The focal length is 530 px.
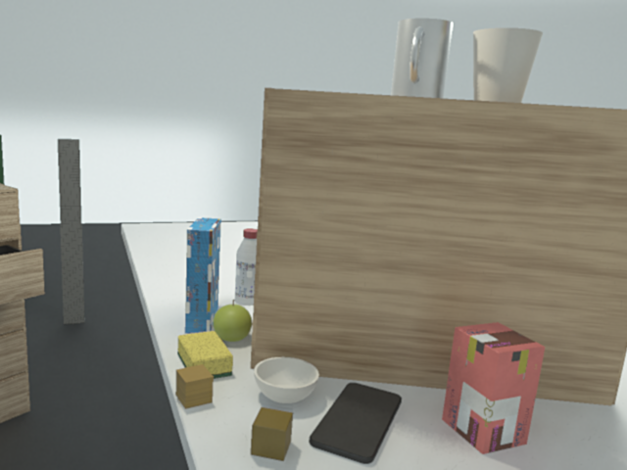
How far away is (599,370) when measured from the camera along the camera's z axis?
0.72 meters

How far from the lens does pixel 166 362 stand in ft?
2.42

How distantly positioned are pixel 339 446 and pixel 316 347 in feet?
0.56

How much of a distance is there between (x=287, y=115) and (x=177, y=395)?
37.2 centimetres

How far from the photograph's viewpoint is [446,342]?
0.72 meters

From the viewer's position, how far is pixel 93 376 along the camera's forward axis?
7.156 feet

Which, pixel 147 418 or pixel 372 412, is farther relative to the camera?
pixel 147 418

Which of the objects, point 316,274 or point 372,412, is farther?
point 316,274

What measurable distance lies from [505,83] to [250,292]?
0.55m

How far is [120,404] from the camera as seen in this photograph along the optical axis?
6.549ft

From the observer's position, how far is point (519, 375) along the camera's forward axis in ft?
1.94

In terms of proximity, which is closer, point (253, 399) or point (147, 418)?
point (253, 399)

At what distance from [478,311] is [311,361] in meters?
0.23

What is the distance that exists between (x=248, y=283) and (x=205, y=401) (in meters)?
0.34

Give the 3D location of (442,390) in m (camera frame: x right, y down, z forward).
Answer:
(0.173, 0.210, 0.732)

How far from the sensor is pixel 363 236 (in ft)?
2.27

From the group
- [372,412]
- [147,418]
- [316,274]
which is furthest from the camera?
[147,418]

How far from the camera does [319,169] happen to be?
67.4 cm

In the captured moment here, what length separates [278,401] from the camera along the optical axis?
2.141 ft

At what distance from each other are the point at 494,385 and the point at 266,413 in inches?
9.60

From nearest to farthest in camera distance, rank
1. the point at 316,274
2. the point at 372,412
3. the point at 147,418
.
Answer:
the point at 372,412 → the point at 316,274 → the point at 147,418

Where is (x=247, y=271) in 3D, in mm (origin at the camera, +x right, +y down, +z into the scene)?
(-121, 67, 964)

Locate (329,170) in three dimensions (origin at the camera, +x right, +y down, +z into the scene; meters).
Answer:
(0.020, -0.081, 0.674)
